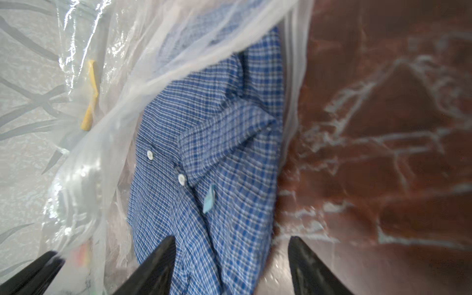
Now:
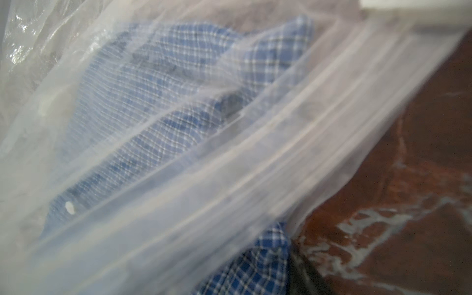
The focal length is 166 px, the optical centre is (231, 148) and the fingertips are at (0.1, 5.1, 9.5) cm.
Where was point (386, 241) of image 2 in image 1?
[359, 107]
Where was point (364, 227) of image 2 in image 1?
[342, 103]
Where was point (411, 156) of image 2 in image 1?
[370, 40]
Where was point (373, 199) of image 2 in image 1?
[347, 80]
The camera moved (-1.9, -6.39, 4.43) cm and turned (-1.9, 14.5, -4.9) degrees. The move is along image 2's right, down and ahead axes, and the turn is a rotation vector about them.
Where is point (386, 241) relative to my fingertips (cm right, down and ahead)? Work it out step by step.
In image 1: (359, 107)
Lens distortion: small, but non-square pixels can throw off triangulation
Depth by eye: about 7.9 cm
Right of the camera: about 7.4 cm
Down from the camera: about 4.2 cm
From the fingertips = (right, down, depth) - fingertips = (7.4, 4.2, 7.9) - (0.1, 5.1, 9.5) = (7.3, -0.9, -1.6) cm
Would the fingertips close on that exact spot? no
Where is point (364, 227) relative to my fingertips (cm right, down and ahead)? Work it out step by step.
In image 1: (342, 103)
Lens distortion: small
Corrected for the turn = (342, 103) rotated by (1.9, -14.5, 4.9) degrees = (293, 110)
Parallax in y = 110 - 227 = -117 px
Pixels from centre = 110 - 148 = -38 px
Depth = (focal length * move down - pixels from centre * move ahead) / parallax = (166 * (-6.39) - (-38) * 4.43) / (-117) = (-1060.74 - (-168.34)) / (-117) = -892.4 / (-117) = 7.6 cm
Right of the camera: about 6.2 cm
Down from the camera: about 3.4 cm
From the fingertips = (right, down, depth) - fingertips = (6.2, 3.4, 7.6) - (0.1, 5.1, 9.5) = (6.1, -1.7, -1.9) cm
Would the fingertips close on that exact spot? no
